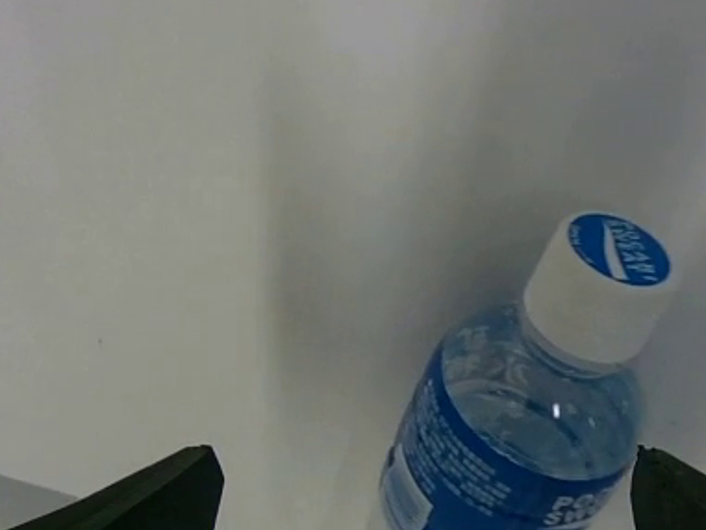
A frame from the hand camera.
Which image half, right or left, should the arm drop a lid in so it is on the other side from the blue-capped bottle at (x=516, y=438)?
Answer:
left
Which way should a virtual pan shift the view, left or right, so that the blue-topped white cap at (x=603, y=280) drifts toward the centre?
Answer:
right
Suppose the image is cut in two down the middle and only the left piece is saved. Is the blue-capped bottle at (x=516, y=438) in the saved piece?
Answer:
no
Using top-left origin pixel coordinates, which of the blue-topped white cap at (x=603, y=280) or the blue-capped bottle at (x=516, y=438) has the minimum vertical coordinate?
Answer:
the blue-topped white cap
